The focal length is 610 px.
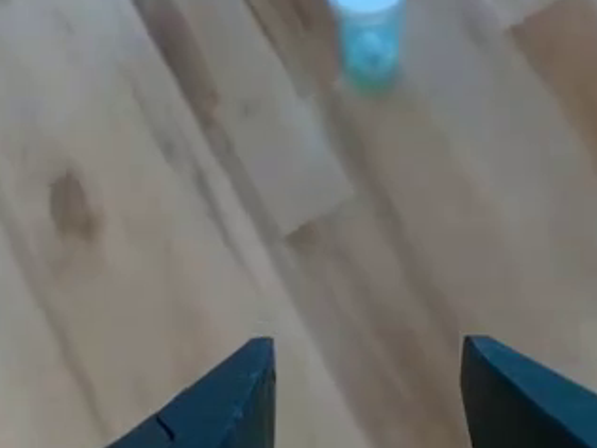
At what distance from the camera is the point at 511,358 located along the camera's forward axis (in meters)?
0.095

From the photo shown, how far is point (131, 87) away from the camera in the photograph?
0.906 ft

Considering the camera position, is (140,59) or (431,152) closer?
(431,152)

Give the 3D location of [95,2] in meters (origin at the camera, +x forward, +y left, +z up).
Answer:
(0.289, 0.093, 0.101)

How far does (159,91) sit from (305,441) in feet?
0.526

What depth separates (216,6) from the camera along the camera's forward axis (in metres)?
0.280

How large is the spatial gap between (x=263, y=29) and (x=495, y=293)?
0.150 metres

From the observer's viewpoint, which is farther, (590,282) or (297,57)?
(297,57)

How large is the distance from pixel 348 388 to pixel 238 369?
152 mm

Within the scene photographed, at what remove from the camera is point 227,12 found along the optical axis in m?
0.278

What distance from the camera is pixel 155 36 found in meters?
0.281

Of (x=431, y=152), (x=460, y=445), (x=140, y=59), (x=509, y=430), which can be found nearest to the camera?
(x=509, y=430)

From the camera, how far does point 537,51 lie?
10.02 inches

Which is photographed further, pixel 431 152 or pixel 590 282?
pixel 431 152

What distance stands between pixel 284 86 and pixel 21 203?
0.125m

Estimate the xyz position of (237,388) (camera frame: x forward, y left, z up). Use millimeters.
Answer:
(81, 8, -22)

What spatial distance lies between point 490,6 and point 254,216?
0.134 metres

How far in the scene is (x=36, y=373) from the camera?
0.251m

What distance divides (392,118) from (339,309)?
8.2cm

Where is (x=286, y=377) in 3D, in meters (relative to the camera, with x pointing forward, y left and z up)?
(0.237, 0.005, -0.060)

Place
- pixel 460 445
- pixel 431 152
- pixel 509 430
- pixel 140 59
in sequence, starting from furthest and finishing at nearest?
pixel 140 59 → pixel 431 152 → pixel 460 445 → pixel 509 430

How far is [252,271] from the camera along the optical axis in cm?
24.9

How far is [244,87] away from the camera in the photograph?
0.269 meters
